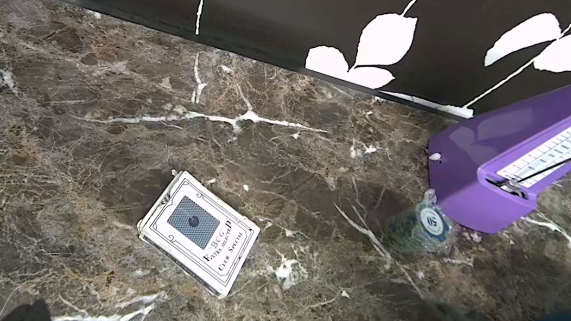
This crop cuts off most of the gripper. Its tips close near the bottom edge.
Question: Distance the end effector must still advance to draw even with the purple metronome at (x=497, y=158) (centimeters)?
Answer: 27.1

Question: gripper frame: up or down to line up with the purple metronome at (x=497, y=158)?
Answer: down

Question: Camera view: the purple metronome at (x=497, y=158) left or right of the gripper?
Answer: right

